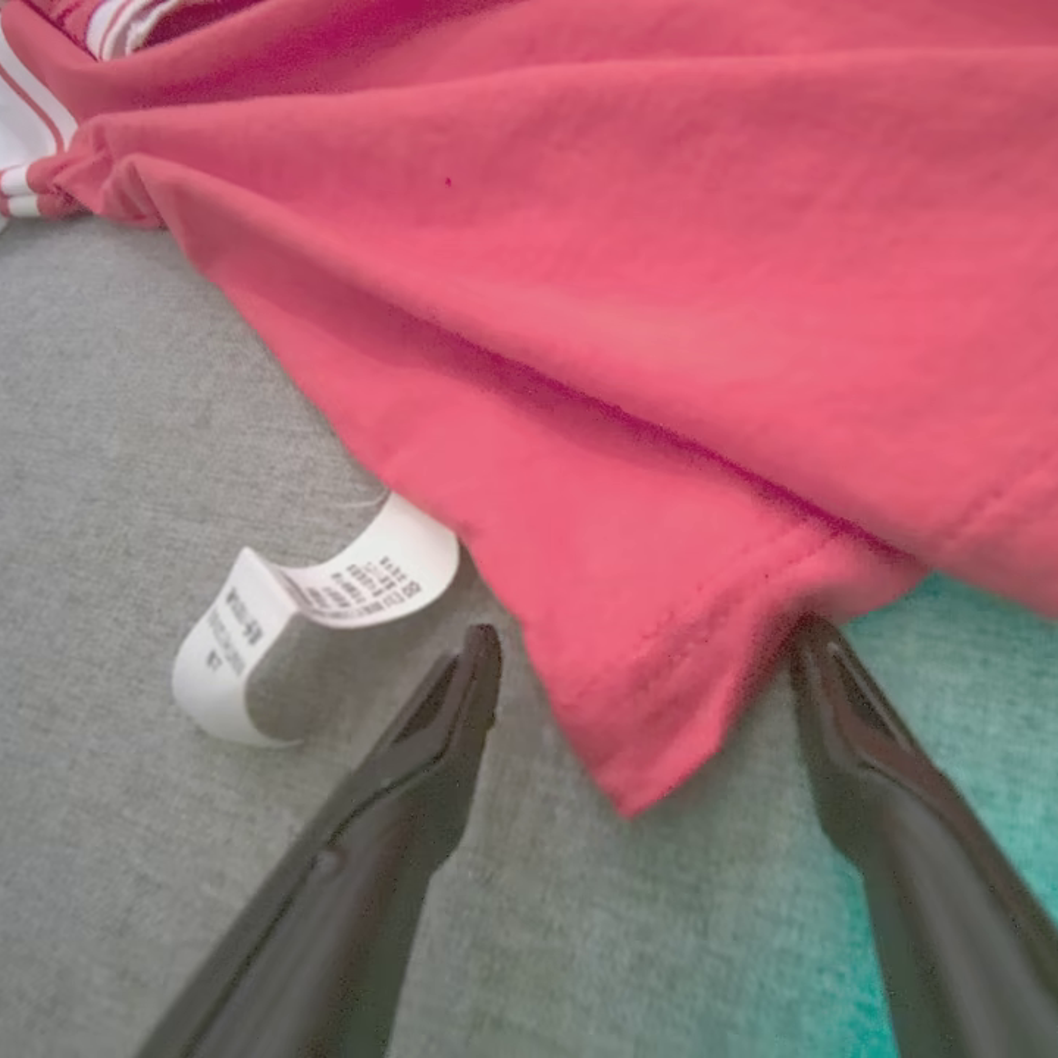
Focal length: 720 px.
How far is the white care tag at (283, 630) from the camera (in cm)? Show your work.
Physical size: about 4.7 cm
Edges: (195, 721), (409, 502)
Size in pixels = sqrt((409 - 195)^2 + (721 - 502)^2) = 306 px
Depth = focal length * physical size / size in pixels = 720 * 4.7 / 306 = 11.1 cm
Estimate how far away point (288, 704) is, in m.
0.107
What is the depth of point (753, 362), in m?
0.106
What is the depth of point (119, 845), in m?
0.114
